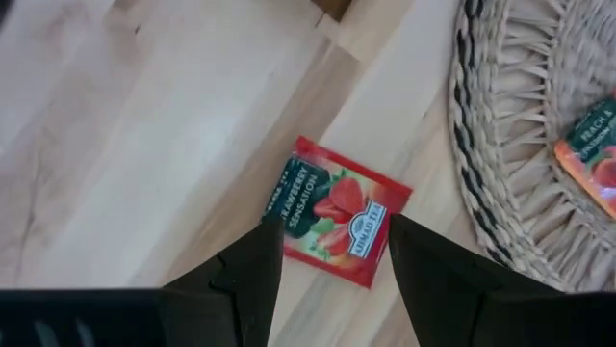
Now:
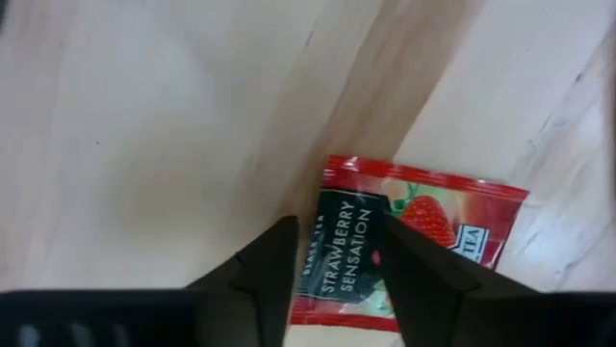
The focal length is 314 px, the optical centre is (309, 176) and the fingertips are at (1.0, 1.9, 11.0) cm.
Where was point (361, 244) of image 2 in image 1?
[307, 197]
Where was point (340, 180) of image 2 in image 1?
[301, 155]
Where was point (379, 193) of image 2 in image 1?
[323, 167]
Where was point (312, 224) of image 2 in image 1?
[280, 174]
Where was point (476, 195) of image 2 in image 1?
[382, 185]
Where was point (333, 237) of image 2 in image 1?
[291, 188]
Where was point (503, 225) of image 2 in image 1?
[395, 208]
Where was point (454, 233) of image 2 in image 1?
[365, 205]
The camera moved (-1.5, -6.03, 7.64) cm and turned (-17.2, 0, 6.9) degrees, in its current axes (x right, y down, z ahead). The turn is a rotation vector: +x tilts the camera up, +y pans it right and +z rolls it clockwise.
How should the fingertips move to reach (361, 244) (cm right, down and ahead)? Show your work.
Match in image 1: (307, 197)
Lens distortion: small
Corrected for the turn = (307, 197) rotated by (17.2, 0, -6.9) degrees = (304, 102)
Disparity in y = 102 - 244 = -142 px
Pixels from centre = 102 - 176 = -74 px
Depth = (focal length * move down - pixels from centre * move ahead) / disparity = (314 * (-6.03) - (-74) * 7.64) / (-142) = (-1893.42 - (-565.36)) / (-142) = -1328.06 / (-142) = 9.4 cm
Right of the camera = (x - centre x) * depth / focal length = (361 - 309) * 9.4 / 314 = 1.6 cm
Down from the camera = (y - centre y) * depth / focal length = (244 - 176) * 9.4 / 314 = 2.0 cm
Offset = (right, down, depth) - fingertips = (1.6, 2.0, 9.4) - (1.0, 1.9, 11.0) = (0.6, 0.1, -1.6) cm
Between the fingers? yes
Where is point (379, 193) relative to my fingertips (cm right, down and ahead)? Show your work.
Match in image 1: (323, 167)
Lens distortion: small
Corrected for the turn = (323, 167) rotated by (17.2, 0, -6.9) degrees = (317, 67)
Disparity in y = 67 - 193 = -126 px
Pixels from centre = 67 - 176 = -109 px
Depth = (focal length * move down - pixels from centre * move ahead) / disparity = (314 * (-6.03) - (-109) * 7.64) / (-126) = (-1893.42 - (-832.76)) / (-126) = -1060.66 / (-126) = 8.4 cm
Right of the camera = (x - centre x) * depth / focal length = (379 - 309) * 8.4 / 314 = 1.9 cm
Down from the camera = (y - centre y) * depth / focal length = (193 - 176) * 8.4 / 314 = 0.5 cm
Offset = (right, down, depth) - fingertips = (1.9, 0.5, 8.4) - (1.0, 1.9, 11.0) = (0.9, -1.4, -2.6) cm
Between the fingers? no
